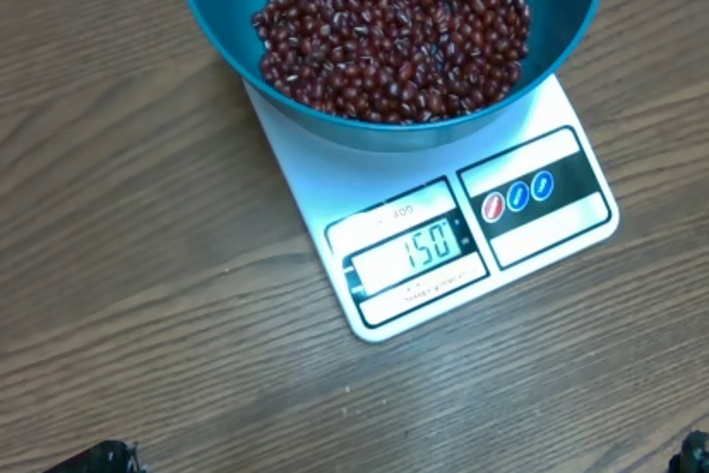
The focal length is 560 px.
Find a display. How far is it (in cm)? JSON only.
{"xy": [418, 251], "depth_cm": 27.9}
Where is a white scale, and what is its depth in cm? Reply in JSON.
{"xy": [437, 221], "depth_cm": 28.1}
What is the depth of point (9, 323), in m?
0.28
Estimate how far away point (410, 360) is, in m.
0.29
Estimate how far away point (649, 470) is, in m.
0.28
